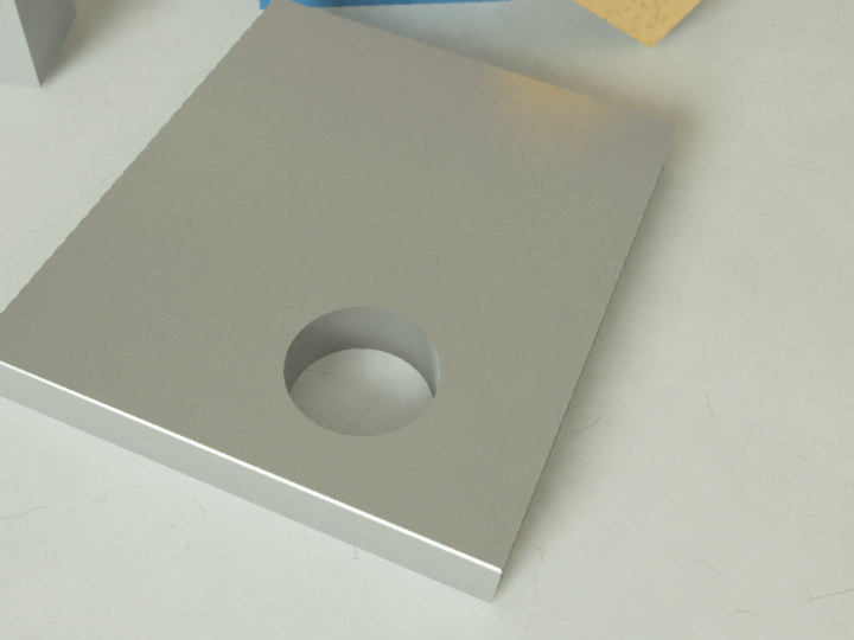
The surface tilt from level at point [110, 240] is 0 deg.
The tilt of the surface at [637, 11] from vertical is 0 deg.
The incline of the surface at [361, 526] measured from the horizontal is 90 deg.
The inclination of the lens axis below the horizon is 53 deg.
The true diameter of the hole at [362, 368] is 4.1 cm.
